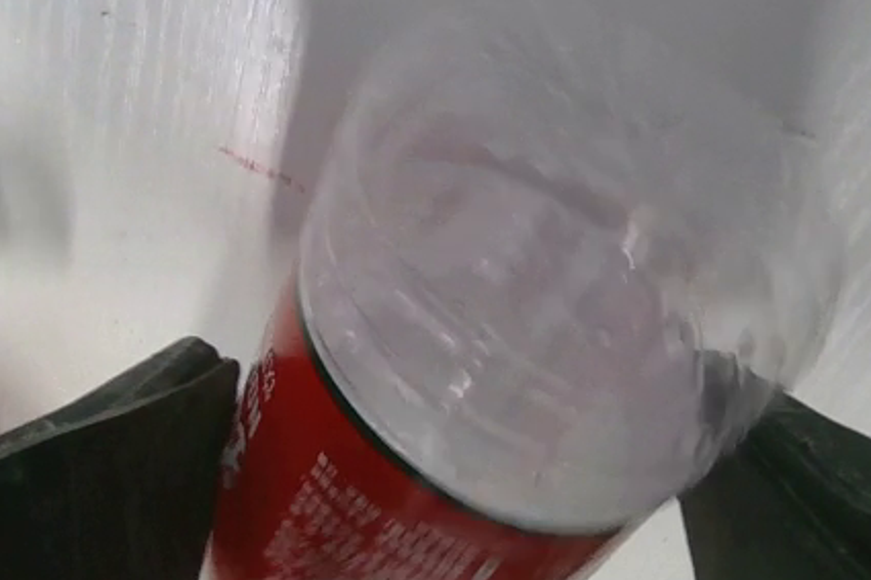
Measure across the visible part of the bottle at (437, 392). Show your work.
Actual span ≈ 5.7 cm
Endpoints: (269, 331), (688, 485)
Apparent span = √((688 - 269)² + (485 - 331)²) = 446 px
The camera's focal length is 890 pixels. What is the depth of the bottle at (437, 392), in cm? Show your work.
Depth = focal length · actual span / apparent span = 890 · 5.7 / 446 = 11.4 cm
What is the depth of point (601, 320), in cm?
10.7
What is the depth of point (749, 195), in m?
0.15
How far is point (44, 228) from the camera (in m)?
0.17
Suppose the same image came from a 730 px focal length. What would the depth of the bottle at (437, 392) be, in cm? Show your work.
Depth = focal length · actual span / apparent span = 730 · 5.7 / 446 = 9.3 cm
